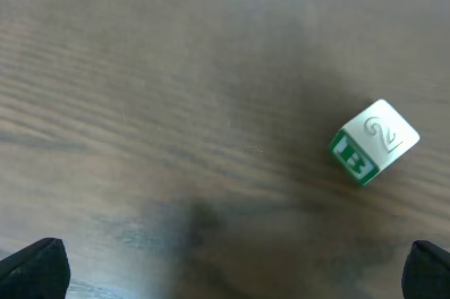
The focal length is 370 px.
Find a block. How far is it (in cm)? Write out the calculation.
Location: (378, 136)
Edges: (344, 165), (400, 116)
Apparent size = sqrt((400 - 344)^2 + (165 - 116)^2) = 74 px
Physical size: about 4.0 cm
Depth = focal length * physical size / apparent size = 370 * 4.0 / 74 = 20.0 cm
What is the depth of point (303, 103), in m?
0.232
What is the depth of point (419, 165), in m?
0.219
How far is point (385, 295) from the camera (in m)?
0.190
